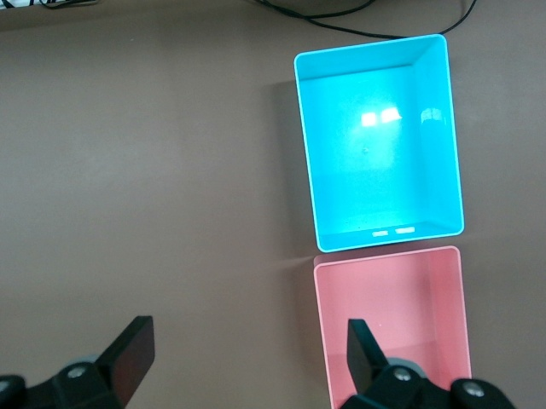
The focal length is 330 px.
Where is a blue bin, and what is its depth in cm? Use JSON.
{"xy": [380, 128], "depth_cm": 62.5}
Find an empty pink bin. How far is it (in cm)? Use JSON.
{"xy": [392, 328], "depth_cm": 64.2}
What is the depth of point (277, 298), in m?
0.644
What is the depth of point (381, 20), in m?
0.612
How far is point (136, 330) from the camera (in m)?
0.134
